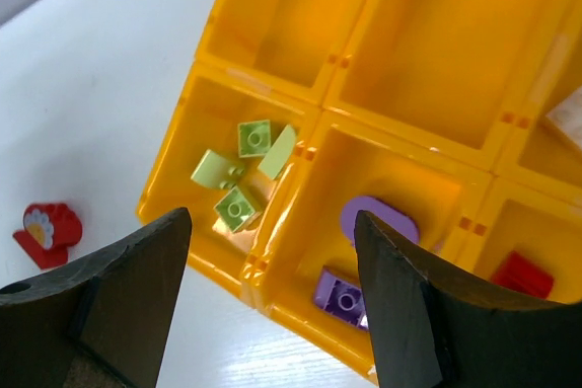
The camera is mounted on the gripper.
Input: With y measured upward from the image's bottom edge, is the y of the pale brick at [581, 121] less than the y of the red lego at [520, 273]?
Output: no
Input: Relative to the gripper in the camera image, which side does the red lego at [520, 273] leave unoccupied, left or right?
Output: left
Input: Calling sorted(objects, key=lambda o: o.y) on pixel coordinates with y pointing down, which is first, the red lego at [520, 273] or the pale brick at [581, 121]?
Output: the pale brick
